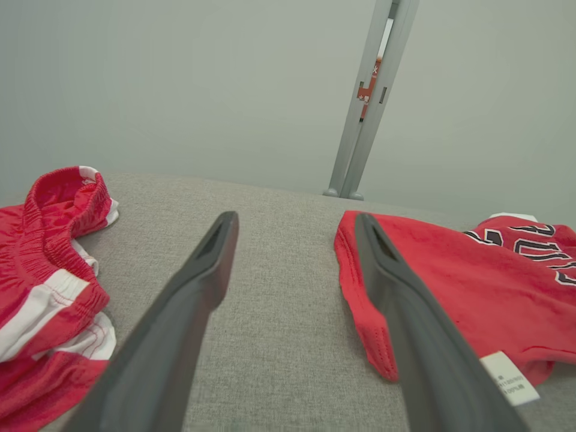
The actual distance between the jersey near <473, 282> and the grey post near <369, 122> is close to fifty centimetres.
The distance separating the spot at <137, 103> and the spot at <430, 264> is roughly sixty-five centimetres.
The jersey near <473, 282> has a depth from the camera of twenty-four centimetres.
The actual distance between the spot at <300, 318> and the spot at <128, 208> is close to twenty-two centimetres.
